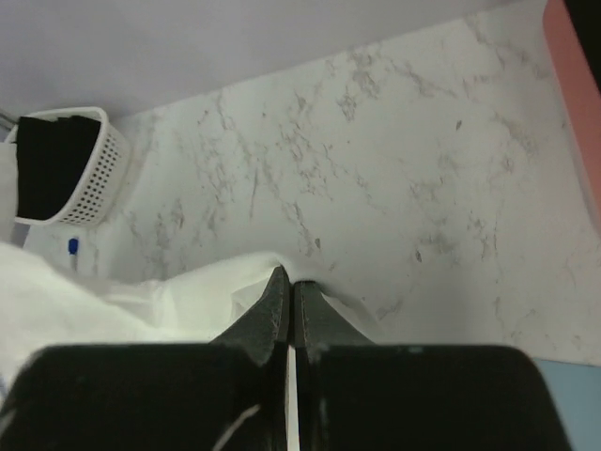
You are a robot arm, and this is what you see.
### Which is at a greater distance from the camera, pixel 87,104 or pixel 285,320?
pixel 87,104

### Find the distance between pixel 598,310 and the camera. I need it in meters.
0.333

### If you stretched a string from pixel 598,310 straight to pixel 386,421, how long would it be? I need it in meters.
0.409

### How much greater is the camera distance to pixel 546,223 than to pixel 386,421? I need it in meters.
0.346

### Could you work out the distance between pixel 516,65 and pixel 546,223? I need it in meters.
0.210

